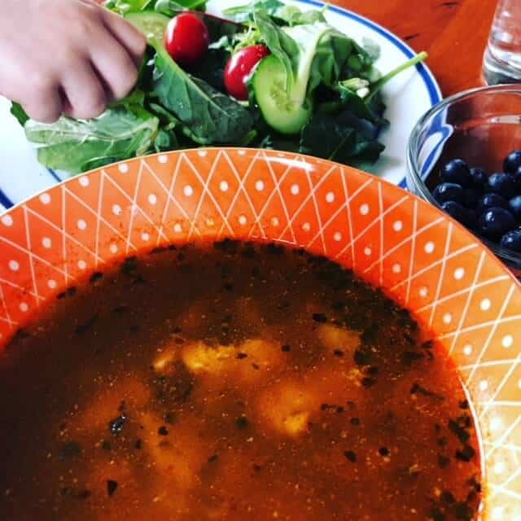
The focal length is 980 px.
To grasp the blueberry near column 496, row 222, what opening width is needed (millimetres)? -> roughly 15 millimetres
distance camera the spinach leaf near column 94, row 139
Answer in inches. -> roughly 18.5 inches
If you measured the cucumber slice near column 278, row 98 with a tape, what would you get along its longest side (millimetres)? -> roughly 38 millimetres
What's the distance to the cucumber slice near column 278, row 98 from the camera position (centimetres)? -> roughly 46.4 centimetres
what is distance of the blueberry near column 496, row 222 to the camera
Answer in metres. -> roughly 0.399 metres
